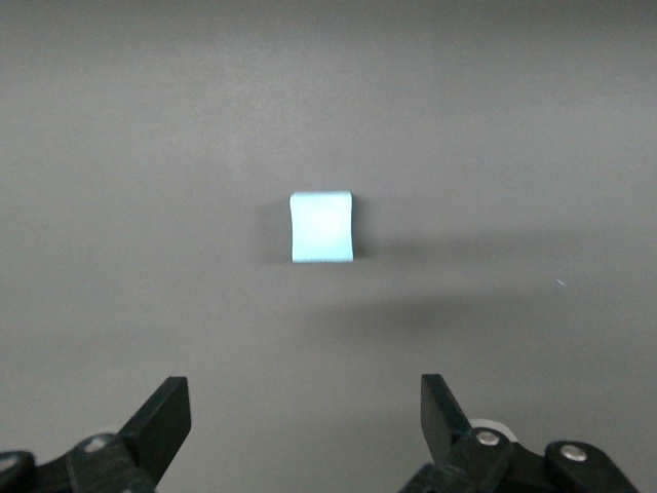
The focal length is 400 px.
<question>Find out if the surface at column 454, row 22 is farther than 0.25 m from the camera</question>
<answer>Yes</answer>
